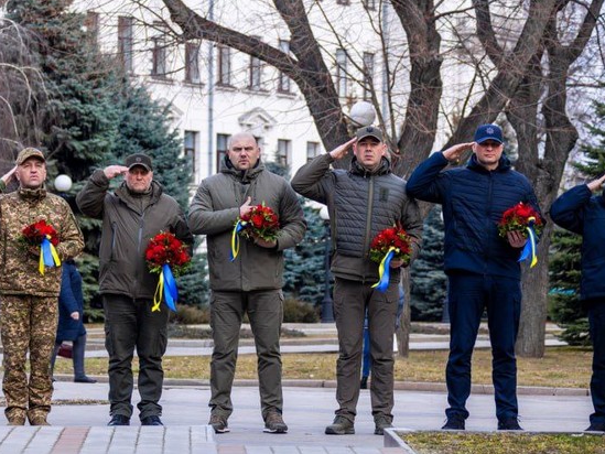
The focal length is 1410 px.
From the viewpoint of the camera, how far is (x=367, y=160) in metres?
10.7

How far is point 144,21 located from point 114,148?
2109 centimetres

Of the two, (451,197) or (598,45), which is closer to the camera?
(451,197)

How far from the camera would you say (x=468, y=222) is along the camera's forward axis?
1063cm

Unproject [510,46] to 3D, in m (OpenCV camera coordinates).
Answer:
(3.17, -2.75, 21.63)

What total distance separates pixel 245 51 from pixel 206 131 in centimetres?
4324

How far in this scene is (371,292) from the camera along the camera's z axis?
35.0ft

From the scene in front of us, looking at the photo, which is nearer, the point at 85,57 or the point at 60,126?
the point at 85,57

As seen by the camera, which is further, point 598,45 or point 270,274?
point 598,45

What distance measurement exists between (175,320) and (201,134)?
2384 centimetres

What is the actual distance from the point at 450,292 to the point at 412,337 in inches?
1093

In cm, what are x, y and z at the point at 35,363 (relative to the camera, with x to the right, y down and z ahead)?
(-204, 104, 1068)

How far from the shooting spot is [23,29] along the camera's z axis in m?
32.8

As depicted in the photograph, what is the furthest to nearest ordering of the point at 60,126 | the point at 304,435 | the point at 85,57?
the point at 60,126, the point at 85,57, the point at 304,435

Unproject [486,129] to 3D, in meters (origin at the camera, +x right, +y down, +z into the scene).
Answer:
(1.41, -0.75, 10.89)

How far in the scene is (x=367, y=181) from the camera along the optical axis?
35.6ft

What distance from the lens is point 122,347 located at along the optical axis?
1087 cm

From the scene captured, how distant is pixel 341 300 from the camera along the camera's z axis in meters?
10.7

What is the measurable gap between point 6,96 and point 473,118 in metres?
13.9

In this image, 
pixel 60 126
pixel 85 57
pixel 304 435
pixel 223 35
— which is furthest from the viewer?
pixel 60 126

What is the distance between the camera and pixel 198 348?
96.5 ft

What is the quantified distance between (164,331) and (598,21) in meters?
14.1

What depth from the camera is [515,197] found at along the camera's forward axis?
1075 cm
